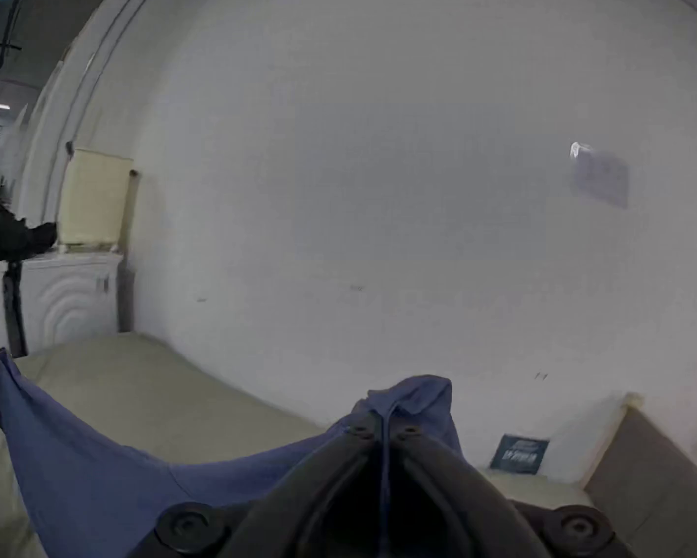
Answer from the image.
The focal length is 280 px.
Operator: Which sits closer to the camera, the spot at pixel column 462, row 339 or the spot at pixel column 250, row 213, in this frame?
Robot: spot at pixel column 462, row 339
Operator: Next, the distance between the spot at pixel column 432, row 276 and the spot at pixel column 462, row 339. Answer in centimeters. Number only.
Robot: 20.3
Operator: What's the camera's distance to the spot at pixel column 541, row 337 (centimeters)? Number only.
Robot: 68.6
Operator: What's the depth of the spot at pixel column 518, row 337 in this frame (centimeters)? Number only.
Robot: 70.4
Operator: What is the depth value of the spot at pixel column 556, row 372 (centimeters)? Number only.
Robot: 67.5
